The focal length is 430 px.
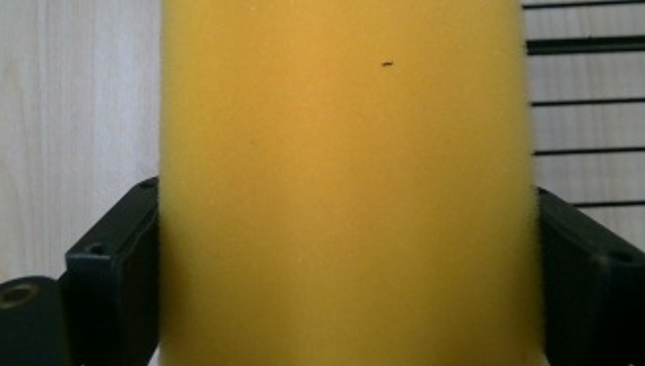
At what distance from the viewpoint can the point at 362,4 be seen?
0.072m

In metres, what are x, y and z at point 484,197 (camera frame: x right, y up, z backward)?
(0.028, -0.002, -0.076)

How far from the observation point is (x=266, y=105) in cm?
7.1

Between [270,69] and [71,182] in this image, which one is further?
[71,182]

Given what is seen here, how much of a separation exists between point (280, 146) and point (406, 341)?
1.53 inches

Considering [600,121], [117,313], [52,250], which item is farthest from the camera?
[600,121]

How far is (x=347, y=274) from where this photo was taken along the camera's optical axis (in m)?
0.073

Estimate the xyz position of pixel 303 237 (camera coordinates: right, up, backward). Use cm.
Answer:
(-0.3, -0.9, -7.2)

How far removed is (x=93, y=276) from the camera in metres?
0.062

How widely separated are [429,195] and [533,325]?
0.030 metres

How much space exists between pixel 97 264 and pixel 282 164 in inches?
1.27

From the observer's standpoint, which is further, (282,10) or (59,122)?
(59,122)

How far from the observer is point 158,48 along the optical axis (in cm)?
17.9

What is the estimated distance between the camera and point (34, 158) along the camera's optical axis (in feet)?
0.556

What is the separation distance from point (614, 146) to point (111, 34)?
21.9cm

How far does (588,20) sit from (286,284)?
0.634 ft

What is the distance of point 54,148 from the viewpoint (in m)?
0.171

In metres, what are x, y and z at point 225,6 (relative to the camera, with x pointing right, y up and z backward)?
(-0.017, 0.030, -0.071)

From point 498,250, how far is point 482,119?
0.023 m

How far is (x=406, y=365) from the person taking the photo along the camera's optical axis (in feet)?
0.241

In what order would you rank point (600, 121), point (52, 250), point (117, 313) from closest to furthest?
point (117, 313) → point (52, 250) → point (600, 121)

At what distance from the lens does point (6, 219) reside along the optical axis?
6.53 inches

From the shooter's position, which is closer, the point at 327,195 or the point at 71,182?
the point at 327,195
